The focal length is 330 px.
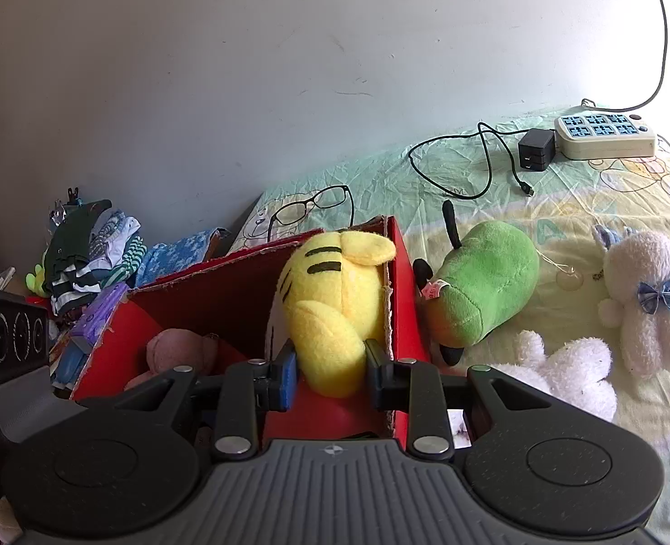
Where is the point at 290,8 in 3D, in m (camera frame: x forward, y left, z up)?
(0.440, 0.075, 0.443)

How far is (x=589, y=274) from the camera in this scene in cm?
25.6

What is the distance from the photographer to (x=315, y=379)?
12.4cm

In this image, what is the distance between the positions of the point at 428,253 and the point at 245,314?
0.208m

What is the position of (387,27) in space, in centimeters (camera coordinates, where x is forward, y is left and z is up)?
(44.8, -8.7, 40.3)

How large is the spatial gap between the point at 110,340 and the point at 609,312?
454mm

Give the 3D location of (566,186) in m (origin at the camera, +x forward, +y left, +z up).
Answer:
(0.348, -0.295, 0.107)

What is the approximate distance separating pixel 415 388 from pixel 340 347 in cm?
4.7

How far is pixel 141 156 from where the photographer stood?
684mm

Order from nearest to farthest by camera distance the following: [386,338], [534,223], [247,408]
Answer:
[247,408]
[386,338]
[534,223]

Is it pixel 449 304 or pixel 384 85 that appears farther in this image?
pixel 384 85

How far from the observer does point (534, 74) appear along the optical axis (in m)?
0.448

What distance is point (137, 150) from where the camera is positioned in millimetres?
673

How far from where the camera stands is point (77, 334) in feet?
1.654

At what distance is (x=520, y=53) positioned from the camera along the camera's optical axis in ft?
1.411

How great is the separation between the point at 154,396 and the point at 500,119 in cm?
64.9

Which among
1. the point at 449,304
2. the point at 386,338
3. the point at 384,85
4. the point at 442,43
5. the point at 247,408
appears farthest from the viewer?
the point at 384,85

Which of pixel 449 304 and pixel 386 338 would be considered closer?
pixel 386 338

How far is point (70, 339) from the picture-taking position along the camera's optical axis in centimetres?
57.7

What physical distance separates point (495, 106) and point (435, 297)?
48.6 centimetres

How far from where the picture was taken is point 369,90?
0.536m

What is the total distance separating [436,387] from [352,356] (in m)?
0.047

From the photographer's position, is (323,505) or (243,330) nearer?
(323,505)
